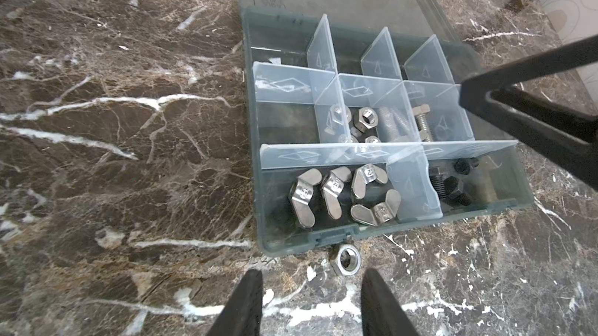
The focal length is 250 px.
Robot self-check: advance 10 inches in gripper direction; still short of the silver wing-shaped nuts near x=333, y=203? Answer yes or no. No
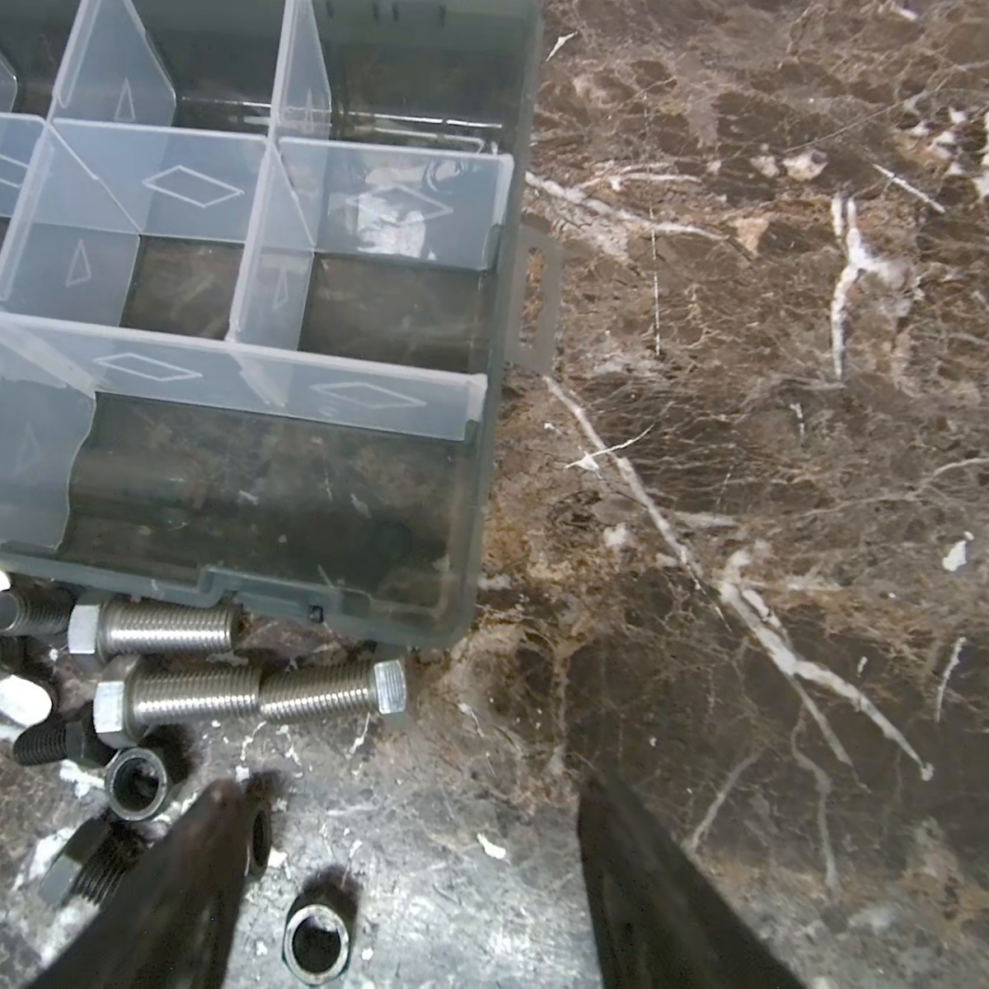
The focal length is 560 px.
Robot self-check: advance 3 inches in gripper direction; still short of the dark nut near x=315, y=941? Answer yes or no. No
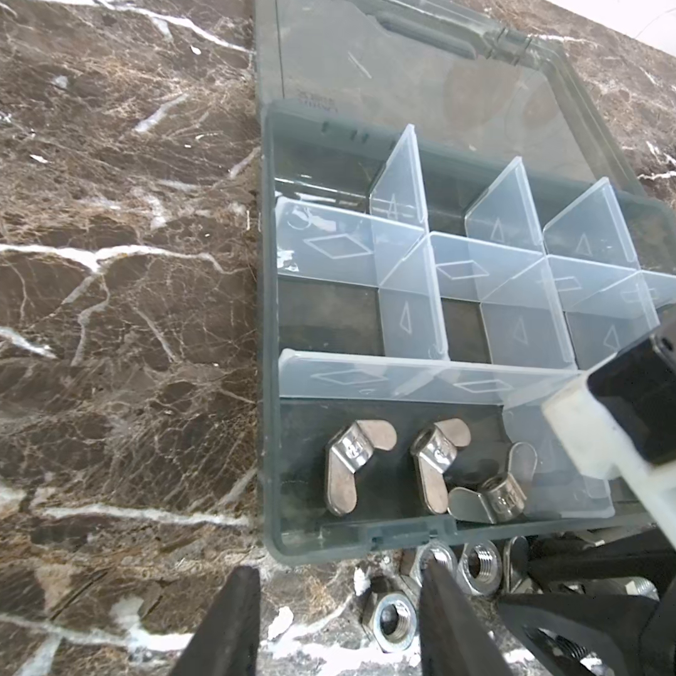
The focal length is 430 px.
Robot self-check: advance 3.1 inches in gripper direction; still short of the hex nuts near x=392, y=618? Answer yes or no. No
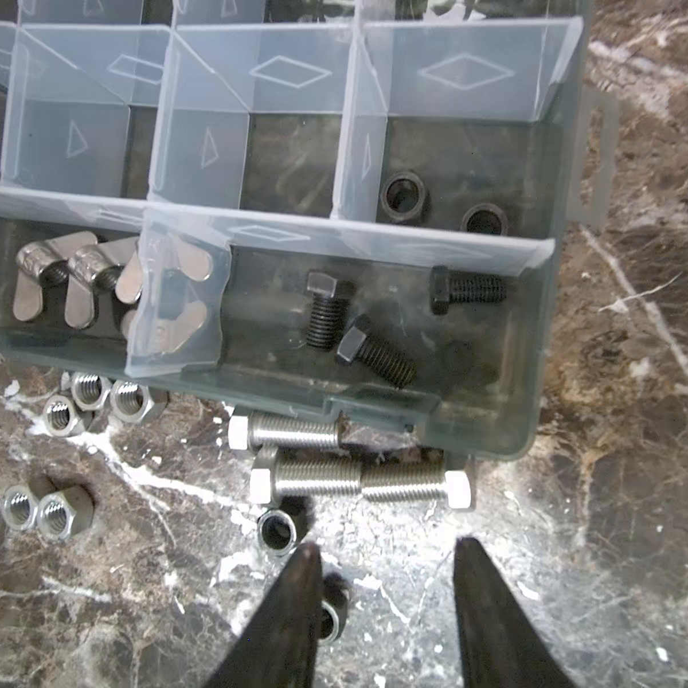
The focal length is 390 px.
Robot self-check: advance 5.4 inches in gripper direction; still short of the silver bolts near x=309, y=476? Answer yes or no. No
